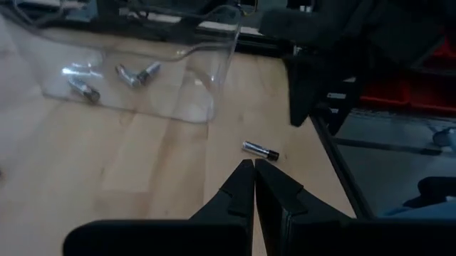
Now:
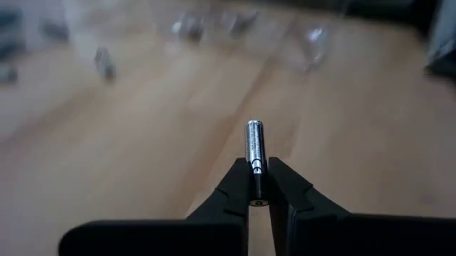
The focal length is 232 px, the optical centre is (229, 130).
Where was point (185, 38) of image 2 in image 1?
[81, 101]
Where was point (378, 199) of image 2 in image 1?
hidden
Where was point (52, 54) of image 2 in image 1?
out of view
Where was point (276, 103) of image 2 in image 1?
[184, 165]
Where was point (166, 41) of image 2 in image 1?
[59, 108]
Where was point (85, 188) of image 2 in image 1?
out of view
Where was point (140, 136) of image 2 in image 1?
[54, 245]
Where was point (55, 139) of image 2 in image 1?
out of view
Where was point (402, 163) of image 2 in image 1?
hidden
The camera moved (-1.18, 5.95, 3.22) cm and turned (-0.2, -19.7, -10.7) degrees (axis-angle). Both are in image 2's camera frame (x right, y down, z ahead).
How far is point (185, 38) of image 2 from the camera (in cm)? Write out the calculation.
Match in image 1: (81, 101)
Lens distortion: small
Without the rotation = (81, 101) rotated by (0.2, 19.7, 10.7) degrees = (182, 87)
Parallax in y = 87 − 38 = 49 px
Pixels from centre = 87 − 130 = -43 px
Depth = (focal length × move down − pixels from centre × move ahead) / parallax = (232 × 5.95 − (-43) × 3.22) / 49 = (1380.4 − (-138.46)) / 49 = 1518.86 / 49 = 31.0 cm
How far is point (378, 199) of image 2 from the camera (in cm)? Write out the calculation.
Match in image 1: hidden, so can't triangulate
Depth by eye ≈ 14.6 cm
